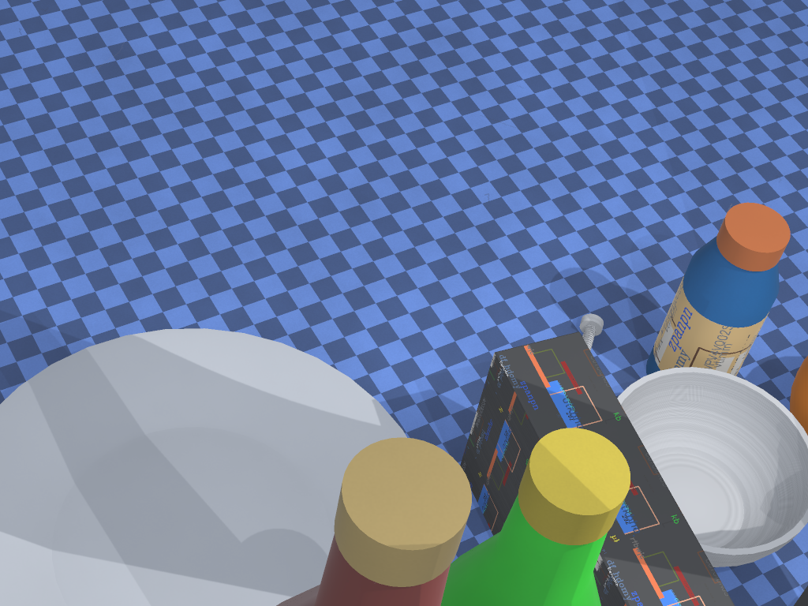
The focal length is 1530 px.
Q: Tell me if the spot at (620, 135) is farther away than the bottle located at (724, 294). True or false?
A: true
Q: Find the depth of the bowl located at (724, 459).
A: about 73.1 cm
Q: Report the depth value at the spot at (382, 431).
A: about 70.2 cm
